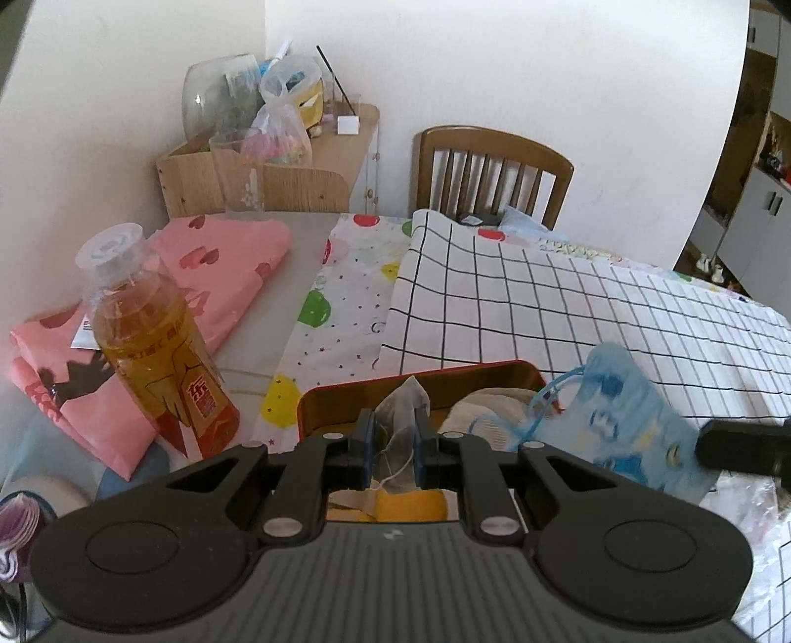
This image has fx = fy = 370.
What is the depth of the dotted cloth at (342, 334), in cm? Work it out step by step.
Actual span: about 9.5 cm
Opposite edges: (297, 317), (380, 350)
Span in the image = sqrt((380 - 297)^2 + (350 - 317)^2) = 89 px
Depth = focal length * actual span / span in the image = 370 * 9.5 / 89 = 39.5 cm
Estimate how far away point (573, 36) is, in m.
0.736
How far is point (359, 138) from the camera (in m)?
0.784
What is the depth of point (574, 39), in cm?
74.0
